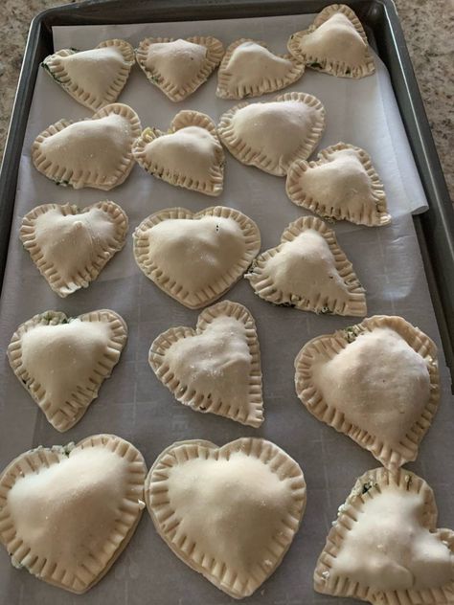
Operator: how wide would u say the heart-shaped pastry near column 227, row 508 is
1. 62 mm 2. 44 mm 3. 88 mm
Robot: 3. 88 mm
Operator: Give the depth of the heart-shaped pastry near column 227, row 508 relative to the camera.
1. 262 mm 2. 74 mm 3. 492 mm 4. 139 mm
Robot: 3. 492 mm
